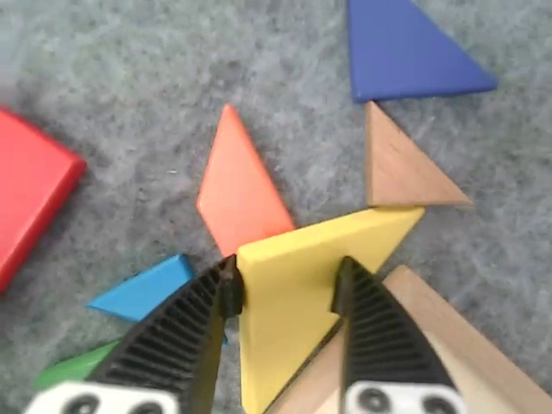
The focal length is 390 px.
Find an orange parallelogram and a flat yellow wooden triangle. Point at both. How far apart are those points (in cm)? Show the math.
Orange parallelogram: at (242, 185), depth ≈ 13.3 cm
Flat yellow wooden triangle: at (302, 276), depth ≈ 12.4 cm
Difference in the image plane ≈ 3.5 cm
Depth difference = 13.3 - 12.4 = 0.9 cm
Straight-line distance = √(difference in the image plane² + depth difference²) = √(3.5² + 0.9²) = 3.6 cm
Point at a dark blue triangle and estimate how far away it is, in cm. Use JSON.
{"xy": [405, 56], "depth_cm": 13.0}
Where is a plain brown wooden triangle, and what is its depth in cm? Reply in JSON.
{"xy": [397, 168], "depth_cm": 13.4}
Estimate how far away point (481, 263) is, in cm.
14.1
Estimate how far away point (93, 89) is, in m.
0.135
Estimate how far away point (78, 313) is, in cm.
14.1
